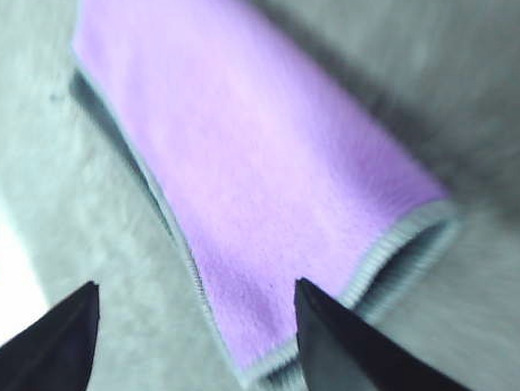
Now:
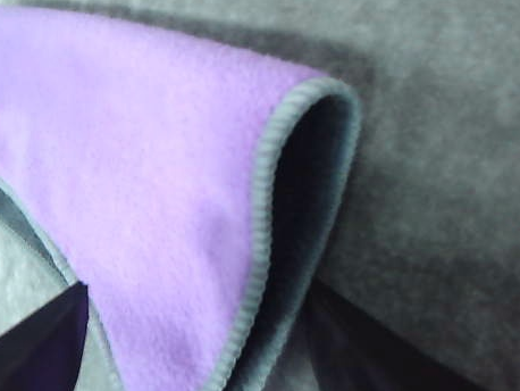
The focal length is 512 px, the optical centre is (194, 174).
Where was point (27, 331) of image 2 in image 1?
on the gripper
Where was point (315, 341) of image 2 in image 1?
on the gripper
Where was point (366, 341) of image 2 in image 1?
on the gripper
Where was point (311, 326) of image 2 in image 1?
on the gripper
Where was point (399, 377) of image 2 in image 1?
on the gripper
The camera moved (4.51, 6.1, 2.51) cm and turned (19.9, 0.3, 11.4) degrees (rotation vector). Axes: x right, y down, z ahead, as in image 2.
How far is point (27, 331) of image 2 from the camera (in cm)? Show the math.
Same point in image 1: it moves with the camera, so can't triangulate
Estimated depth ≈ 9.7 cm
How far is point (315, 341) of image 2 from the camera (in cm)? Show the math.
Same point in image 1: it moves with the camera, so can't triangulate
Estimated depth ≈ 11.4 cm
